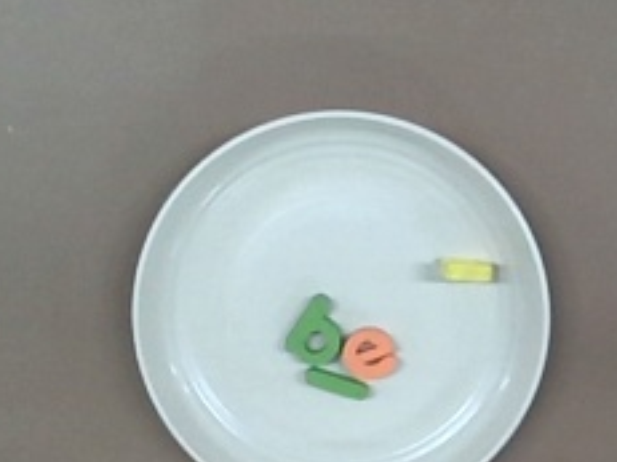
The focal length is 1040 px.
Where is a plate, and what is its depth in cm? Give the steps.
Position in the image: (343, 206)
Endpoints: (134, 315), (548, 315)
Apparent size = 548 - 134 = 414 px
Real size ≈ 19.7 cm
Distance = focal length × real size / apparent size = 1040 × 19.7 / 414 = 49.5 cm
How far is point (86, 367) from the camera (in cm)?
51.9
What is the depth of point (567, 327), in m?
0.52
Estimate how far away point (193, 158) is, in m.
0.50
